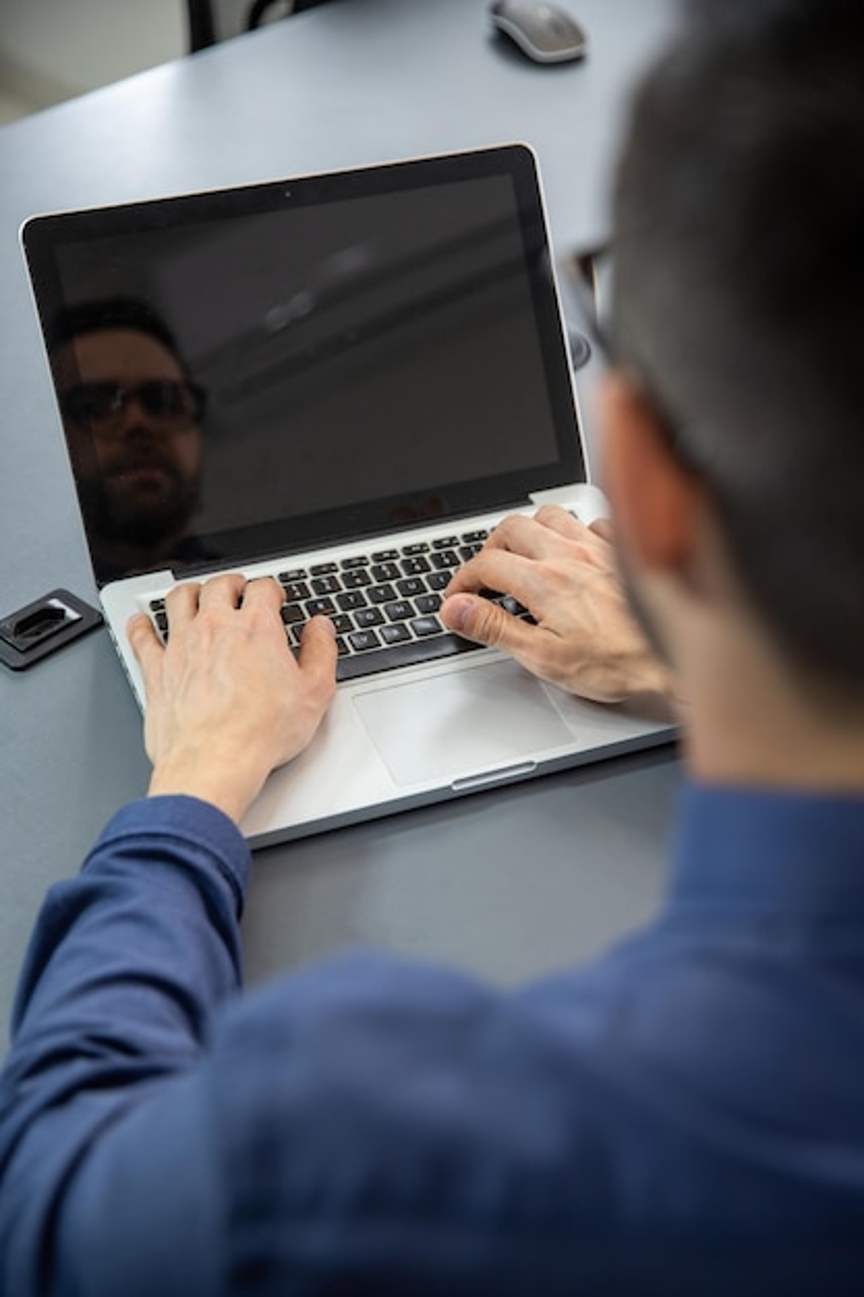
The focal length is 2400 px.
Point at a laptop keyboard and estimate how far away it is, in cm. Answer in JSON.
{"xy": [378, 606], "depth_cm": 146.1}
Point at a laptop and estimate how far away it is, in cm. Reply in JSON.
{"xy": [334, 448], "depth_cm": 150.8}
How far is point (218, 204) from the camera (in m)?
1.482
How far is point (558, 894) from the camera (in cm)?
131.0
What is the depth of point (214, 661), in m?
1.384
